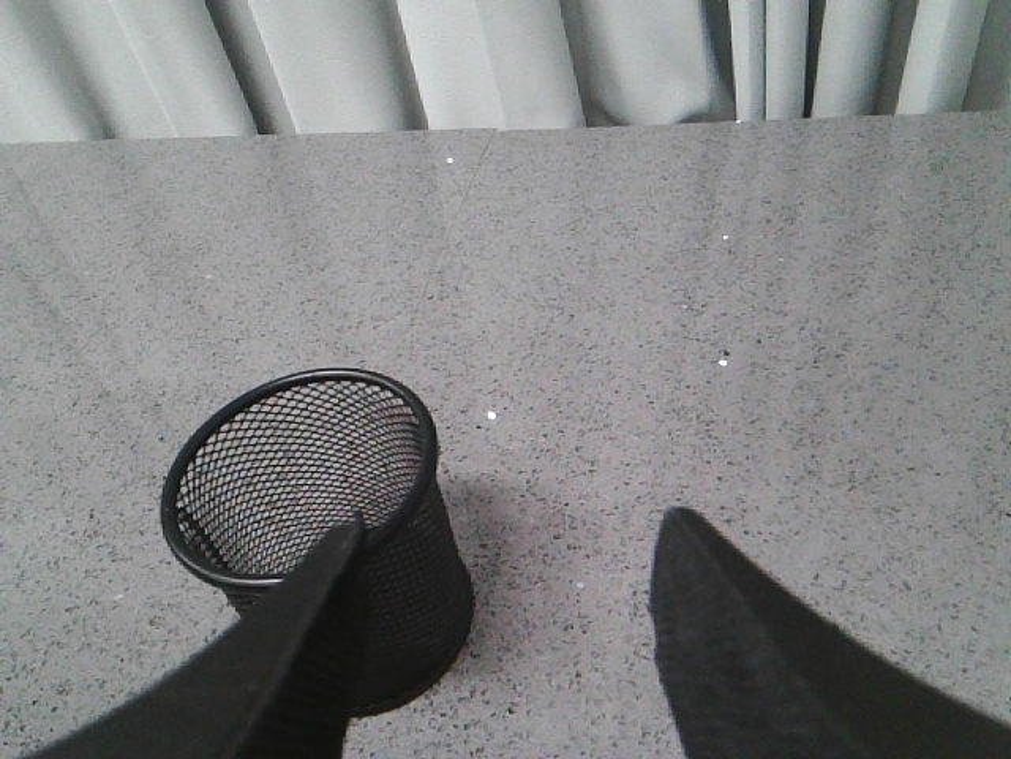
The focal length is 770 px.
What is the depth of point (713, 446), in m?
0.355
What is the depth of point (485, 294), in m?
0.464
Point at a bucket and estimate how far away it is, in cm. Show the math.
Position in the image: (307, 497)
Opposite edges: (222, 409), (468, 634)
Apparent span = sqrt((468 - 222)^2 + (634 - 409)^2) = 333 px
Physical span ≈ 12.6 cm
Distance from the camera = focal length * physical span / apparent span = 770 * 12.6 / 333 = 29.1 cm
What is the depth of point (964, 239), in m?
0.436
